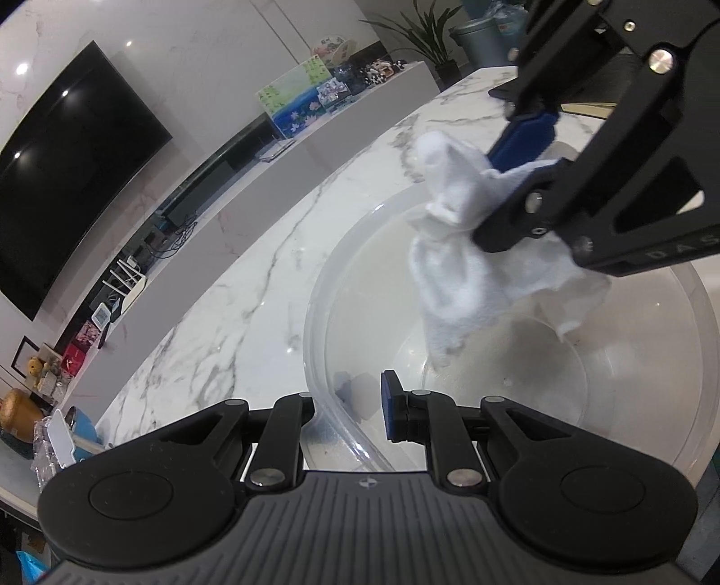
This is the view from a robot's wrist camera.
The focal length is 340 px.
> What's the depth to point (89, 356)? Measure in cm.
106 centimeters
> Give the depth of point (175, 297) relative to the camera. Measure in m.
1.18 meters
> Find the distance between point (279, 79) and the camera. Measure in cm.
120 centimeters
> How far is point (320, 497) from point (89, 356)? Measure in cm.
156 centimeters
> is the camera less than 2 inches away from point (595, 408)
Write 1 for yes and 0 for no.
0
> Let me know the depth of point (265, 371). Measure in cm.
26 centimeters
